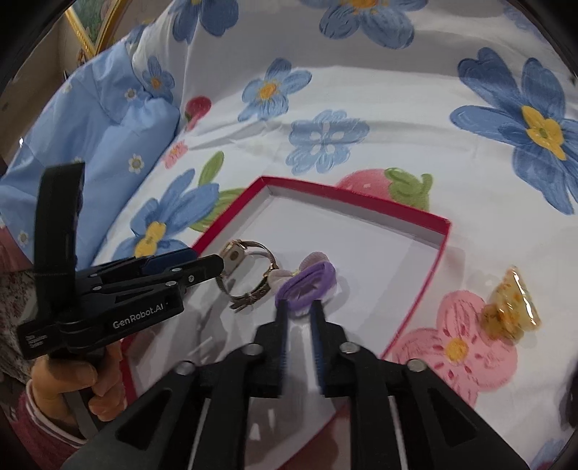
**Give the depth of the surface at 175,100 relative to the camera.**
44.7 centimeters.

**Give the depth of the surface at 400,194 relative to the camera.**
16.5 centimeters.

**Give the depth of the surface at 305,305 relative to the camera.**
15.0 centimeters.

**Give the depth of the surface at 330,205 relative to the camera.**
20.0 centimeters.

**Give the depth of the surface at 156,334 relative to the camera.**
20.4 centimeters.

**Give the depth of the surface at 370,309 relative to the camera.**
13.8 centimeters.

